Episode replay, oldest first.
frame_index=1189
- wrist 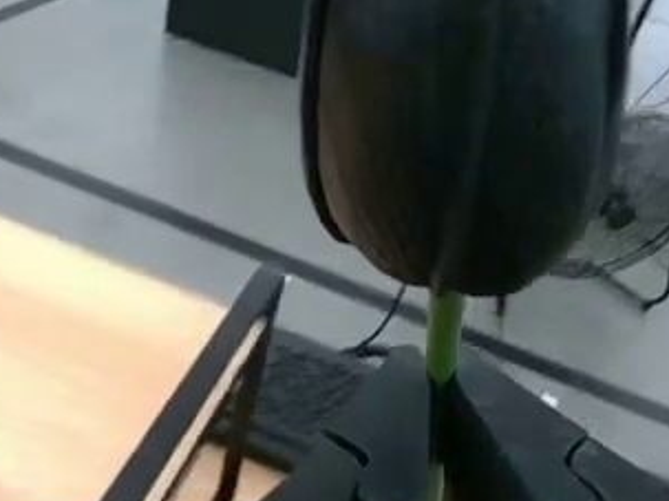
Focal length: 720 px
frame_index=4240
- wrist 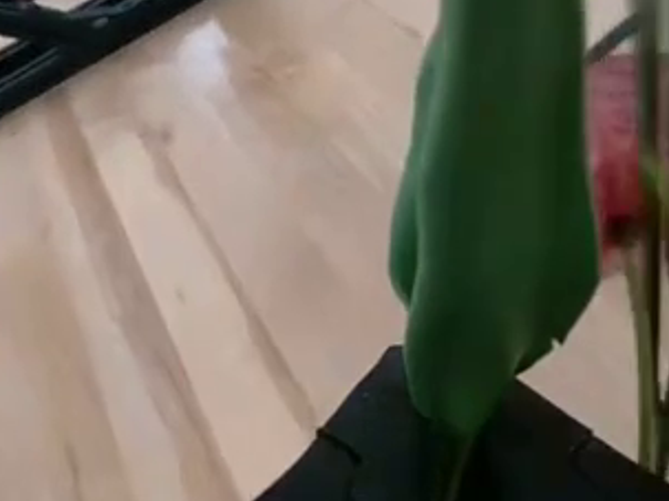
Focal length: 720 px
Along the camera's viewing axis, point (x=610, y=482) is 64 mm out.
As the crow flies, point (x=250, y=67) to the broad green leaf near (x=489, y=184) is 485 mm.
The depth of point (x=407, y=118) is 448 mm.
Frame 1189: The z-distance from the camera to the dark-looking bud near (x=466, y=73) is 79 mm.
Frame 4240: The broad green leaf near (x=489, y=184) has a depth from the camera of 76 mm.
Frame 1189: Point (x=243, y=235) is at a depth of 1974 mm.
